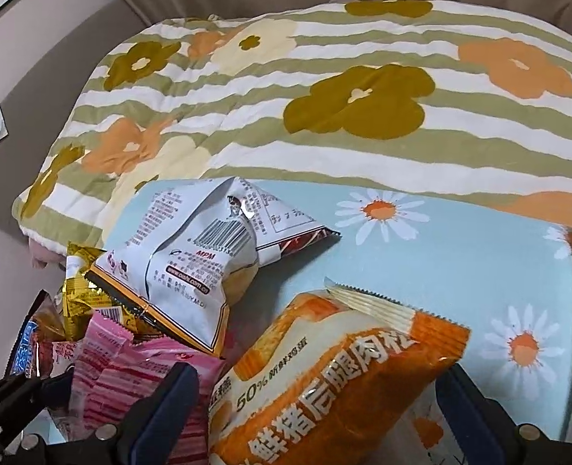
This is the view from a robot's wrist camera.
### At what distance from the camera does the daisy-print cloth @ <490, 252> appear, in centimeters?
15.7 cm

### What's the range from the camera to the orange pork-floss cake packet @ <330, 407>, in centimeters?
8.3 cm

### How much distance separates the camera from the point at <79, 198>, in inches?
24.2 in

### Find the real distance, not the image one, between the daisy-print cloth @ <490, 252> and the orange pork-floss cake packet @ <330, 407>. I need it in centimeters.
14.0 cm

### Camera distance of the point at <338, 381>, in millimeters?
85 mm

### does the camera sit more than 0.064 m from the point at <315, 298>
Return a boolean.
True

